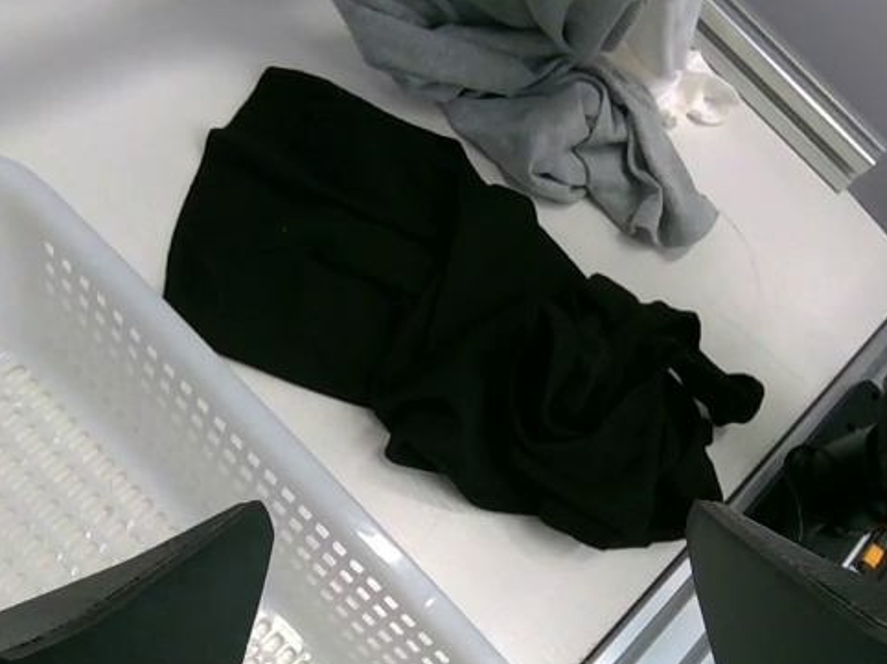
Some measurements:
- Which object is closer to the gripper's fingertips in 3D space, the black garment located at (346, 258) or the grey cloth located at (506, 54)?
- the black garment
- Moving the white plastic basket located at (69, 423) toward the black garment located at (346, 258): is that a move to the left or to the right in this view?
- right
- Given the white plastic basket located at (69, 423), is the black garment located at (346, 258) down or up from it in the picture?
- up
